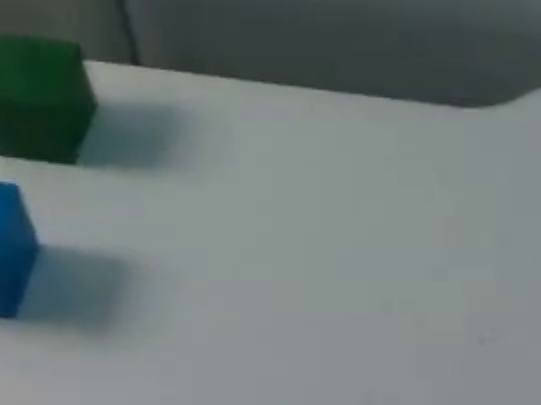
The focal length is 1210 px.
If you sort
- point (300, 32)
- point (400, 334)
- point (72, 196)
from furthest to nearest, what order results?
point (300, 32) > point (72, 196) > point (400, 334)

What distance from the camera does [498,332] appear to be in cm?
59.1

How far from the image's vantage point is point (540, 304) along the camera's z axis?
601 millimetres

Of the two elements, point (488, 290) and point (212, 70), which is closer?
point (488, 290)

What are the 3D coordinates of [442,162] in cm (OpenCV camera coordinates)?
(9.2, -2.1, 66.4)

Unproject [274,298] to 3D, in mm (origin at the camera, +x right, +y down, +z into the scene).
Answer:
(2, 48, 612)

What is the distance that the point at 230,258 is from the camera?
2.070ft

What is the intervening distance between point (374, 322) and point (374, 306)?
0.010 m

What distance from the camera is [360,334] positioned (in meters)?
0.595

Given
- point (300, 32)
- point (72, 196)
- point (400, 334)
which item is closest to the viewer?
point (400, 334)

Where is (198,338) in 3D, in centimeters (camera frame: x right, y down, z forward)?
(-3.5, 6.7, 59.9)

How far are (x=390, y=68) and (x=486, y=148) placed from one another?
0.397 ft

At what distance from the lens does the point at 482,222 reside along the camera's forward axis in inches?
25.04

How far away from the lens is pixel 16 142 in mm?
675

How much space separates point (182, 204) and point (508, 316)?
180 millimetres

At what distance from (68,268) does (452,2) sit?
0.271 metres

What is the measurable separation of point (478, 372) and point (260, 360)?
10.2cm

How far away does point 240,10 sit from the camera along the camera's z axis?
2.507ft

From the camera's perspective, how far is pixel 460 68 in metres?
0.753

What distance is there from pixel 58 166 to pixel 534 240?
260 mm

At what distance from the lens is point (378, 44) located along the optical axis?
2.480 ft
